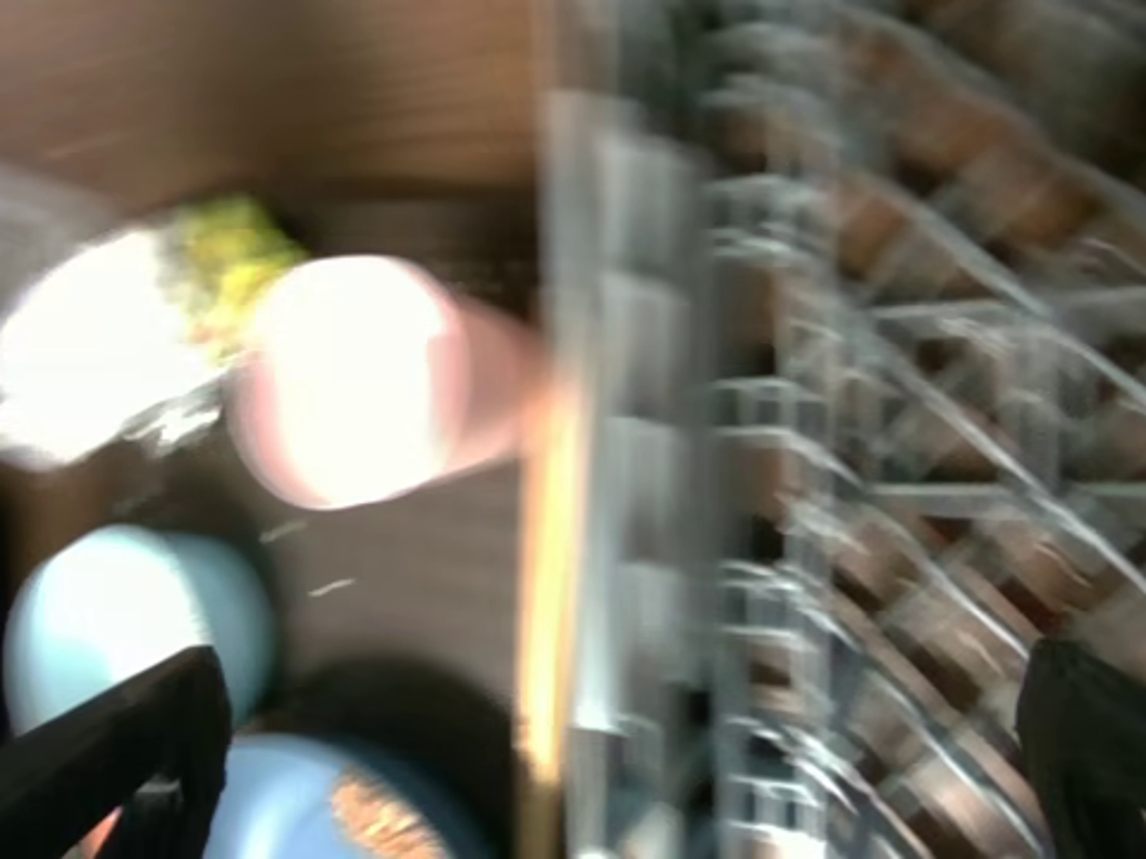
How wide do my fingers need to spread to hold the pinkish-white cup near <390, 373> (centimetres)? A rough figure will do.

about 10 centimetres

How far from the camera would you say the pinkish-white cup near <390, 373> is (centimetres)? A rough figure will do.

about 23 centimetres

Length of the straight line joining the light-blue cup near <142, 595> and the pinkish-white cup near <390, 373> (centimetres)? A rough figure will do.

about 24 centimetres

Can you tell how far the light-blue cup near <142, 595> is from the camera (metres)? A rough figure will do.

about 0.37 metres

